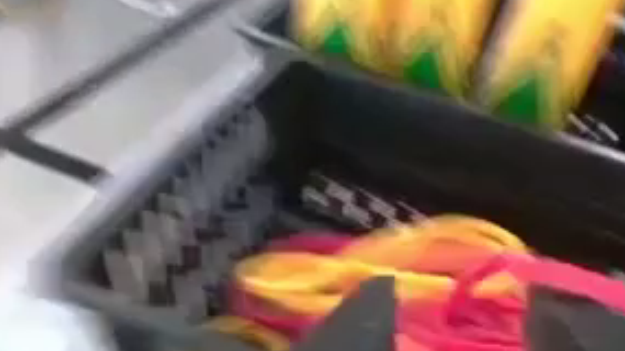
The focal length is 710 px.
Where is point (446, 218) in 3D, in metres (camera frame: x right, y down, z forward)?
(0.041, 0.013, 0.210)

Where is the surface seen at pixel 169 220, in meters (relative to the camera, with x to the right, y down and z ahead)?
(-0.033, 0.011, 0.172)

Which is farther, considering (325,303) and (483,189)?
(483,189)

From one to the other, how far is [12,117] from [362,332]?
76.50 inches

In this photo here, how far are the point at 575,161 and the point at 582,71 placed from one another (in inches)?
1.33

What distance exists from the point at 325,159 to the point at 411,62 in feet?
0.13

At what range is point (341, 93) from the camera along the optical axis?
0.21m

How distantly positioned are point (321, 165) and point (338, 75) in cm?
2.9

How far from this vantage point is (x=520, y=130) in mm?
196

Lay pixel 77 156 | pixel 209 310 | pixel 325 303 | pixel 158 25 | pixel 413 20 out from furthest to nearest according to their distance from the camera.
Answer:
pixel 158 25
pixel 77 156
pixel 413 20
pixel 209 310
pixel 325 303

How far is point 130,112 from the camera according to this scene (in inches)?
77.43

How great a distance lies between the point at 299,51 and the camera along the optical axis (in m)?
0.21

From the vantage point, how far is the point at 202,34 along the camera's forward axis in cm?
237.1

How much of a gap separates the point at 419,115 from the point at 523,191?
3.8 centimetres

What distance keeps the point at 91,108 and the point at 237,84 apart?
1852 millimetres

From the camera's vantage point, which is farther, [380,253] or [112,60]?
[112,60]

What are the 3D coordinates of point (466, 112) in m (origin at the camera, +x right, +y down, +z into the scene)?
(0.044, -0.018, 0.199)

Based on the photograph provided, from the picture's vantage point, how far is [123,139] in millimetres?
1876

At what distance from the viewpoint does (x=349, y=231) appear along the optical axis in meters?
0.23

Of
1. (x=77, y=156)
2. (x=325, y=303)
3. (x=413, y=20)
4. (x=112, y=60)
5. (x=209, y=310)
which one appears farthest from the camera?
(x=112, y=60)

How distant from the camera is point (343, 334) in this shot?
0.275ft

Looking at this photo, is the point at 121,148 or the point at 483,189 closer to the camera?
the point at 483,189

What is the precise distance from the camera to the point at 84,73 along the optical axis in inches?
82.24
